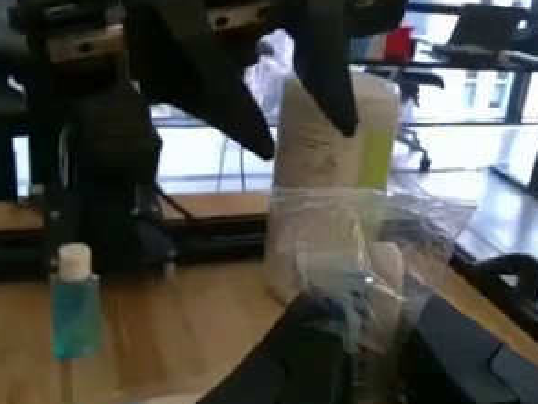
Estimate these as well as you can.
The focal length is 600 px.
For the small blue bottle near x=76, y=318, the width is 3 cm.
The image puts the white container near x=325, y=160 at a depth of 51 cm.
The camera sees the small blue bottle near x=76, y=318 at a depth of 46 cm.
